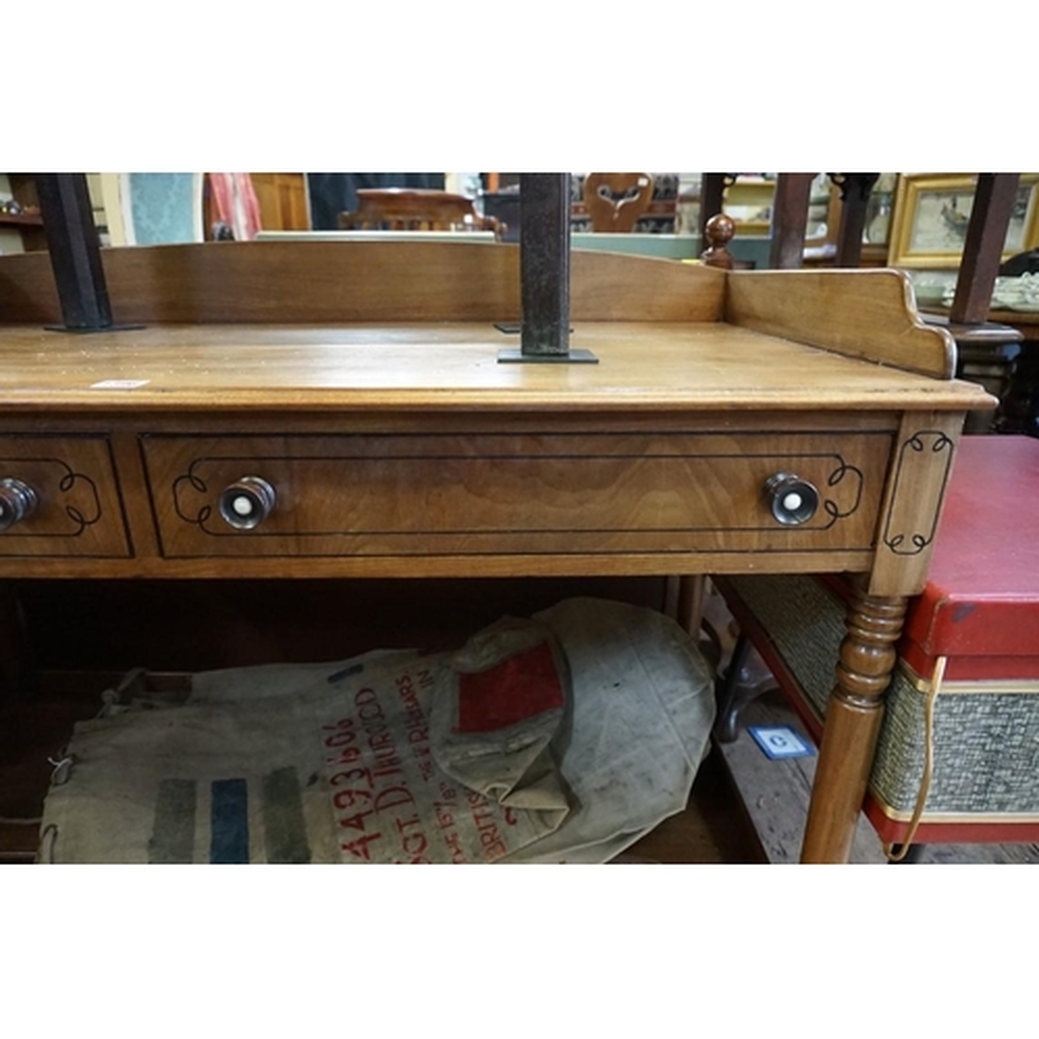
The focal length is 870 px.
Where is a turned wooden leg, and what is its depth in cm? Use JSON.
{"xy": [853, 726], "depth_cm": 64.7}
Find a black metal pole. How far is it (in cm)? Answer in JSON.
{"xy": [545, 271], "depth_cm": 66.6}
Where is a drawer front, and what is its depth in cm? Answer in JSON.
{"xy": [512, 495], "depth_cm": 58.9}
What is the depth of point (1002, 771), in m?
0.639
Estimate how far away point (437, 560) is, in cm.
60.5
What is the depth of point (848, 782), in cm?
66.2
